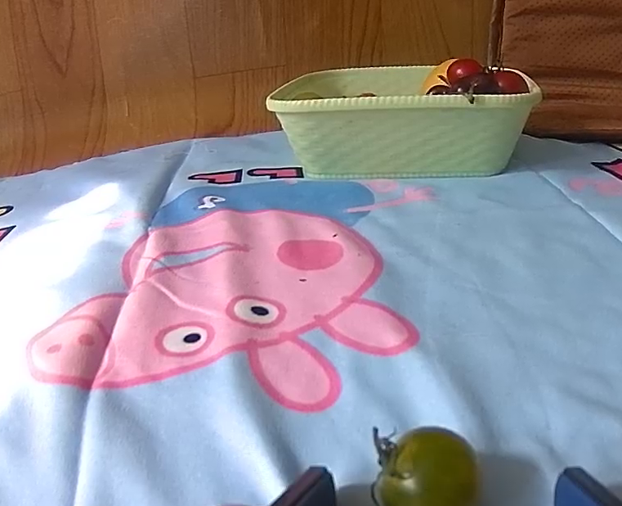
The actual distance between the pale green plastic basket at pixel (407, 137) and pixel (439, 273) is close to 0.126 m.
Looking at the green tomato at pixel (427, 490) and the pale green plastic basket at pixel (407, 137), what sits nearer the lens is the green tomato.
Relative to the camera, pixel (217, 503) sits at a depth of 0.161 m.
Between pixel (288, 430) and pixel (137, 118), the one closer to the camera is pixel (288, 430).
